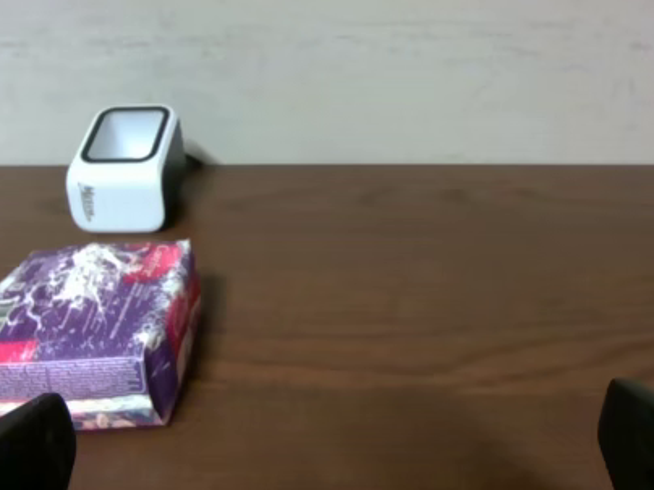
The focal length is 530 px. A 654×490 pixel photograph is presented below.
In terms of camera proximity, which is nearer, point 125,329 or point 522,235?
point 125,329

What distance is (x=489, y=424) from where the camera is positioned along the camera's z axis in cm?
29.0

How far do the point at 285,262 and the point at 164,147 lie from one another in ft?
0.52

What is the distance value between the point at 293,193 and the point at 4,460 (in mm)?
481

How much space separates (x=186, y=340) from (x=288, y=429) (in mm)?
84

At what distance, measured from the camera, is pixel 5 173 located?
616 mm

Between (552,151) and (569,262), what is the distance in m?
0.21

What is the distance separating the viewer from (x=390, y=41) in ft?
1.77

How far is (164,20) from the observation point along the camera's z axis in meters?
0.54

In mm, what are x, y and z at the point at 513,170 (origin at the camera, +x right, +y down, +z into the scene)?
(207, -82, 581)

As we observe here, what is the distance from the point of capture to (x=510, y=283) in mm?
402

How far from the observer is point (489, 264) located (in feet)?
1.39

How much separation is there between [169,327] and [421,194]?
0.32 meters

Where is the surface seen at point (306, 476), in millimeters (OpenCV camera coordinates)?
(-10, 118, 266)

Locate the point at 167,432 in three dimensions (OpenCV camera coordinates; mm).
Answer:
(-89, 105, 291)

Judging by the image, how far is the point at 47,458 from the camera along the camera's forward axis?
3.36 inches

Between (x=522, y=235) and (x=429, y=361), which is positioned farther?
(x=522, y=235)

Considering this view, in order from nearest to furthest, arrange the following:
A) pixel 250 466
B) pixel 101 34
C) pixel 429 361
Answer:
pixel 250 466, pixel 429 361, pixel 101 34

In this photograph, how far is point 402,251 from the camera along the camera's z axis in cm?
44.5

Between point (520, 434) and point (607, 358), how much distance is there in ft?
0.30

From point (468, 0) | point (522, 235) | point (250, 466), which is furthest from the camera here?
point (468, 0)

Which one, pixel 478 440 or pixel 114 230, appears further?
pixel 114 230

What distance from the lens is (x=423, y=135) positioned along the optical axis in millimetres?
591
